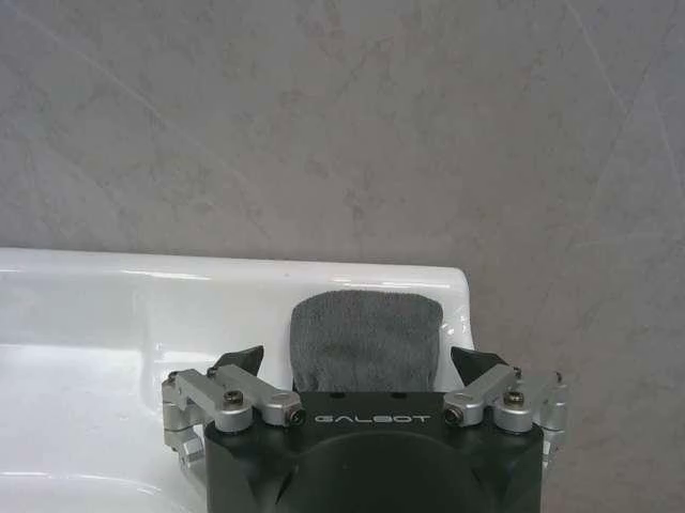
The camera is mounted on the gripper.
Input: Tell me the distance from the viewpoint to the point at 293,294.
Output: 11.0 inches
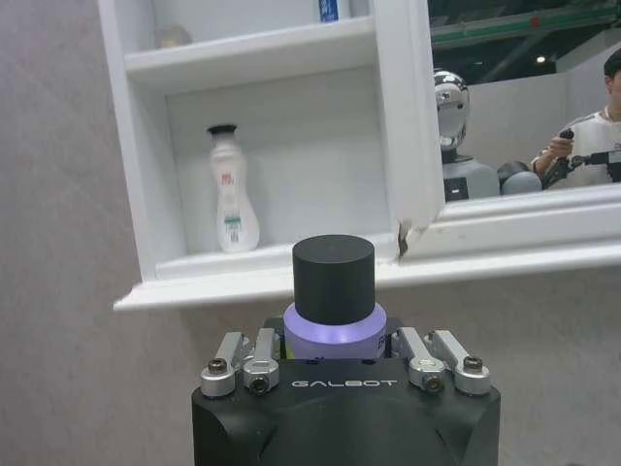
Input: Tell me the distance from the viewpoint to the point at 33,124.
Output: 22.5 inches
